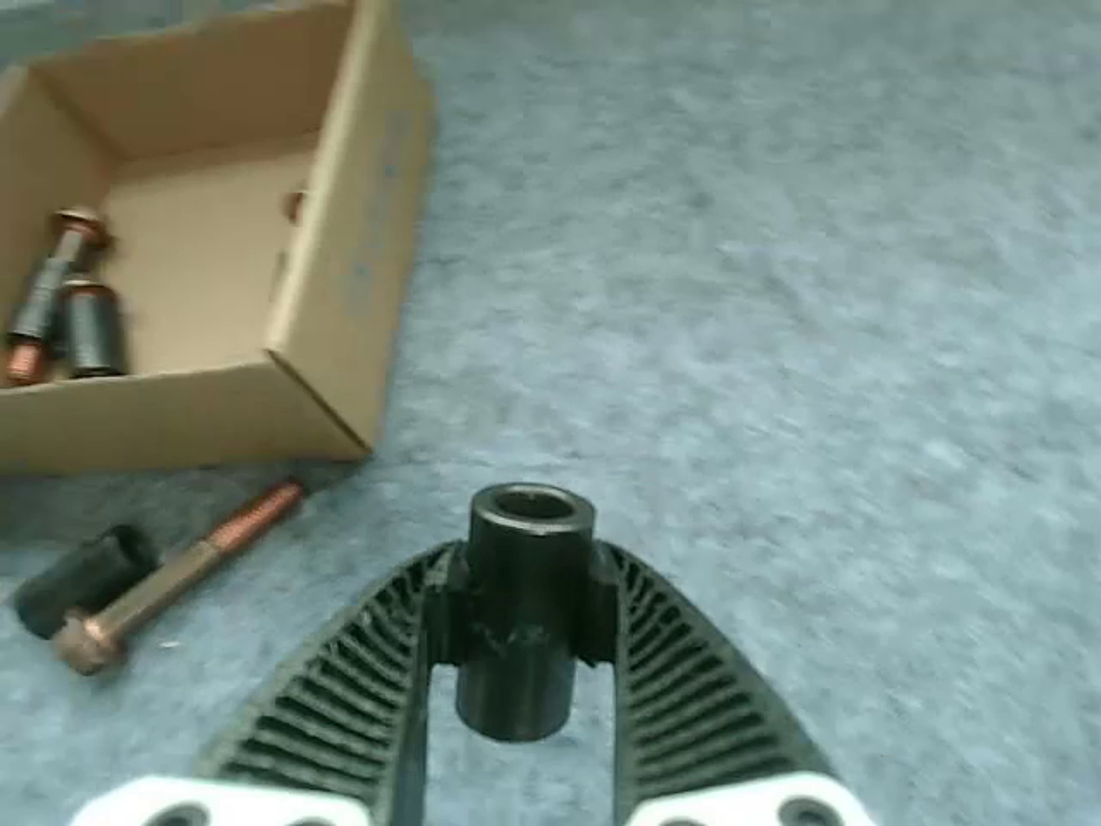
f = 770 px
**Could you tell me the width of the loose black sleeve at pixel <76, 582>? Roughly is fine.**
2 cm

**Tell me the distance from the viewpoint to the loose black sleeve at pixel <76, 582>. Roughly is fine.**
22 cm

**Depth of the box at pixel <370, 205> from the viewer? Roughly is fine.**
24 cm

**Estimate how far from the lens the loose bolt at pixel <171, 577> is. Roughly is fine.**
22 cm

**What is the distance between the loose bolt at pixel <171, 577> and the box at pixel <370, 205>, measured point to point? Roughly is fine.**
12 cm

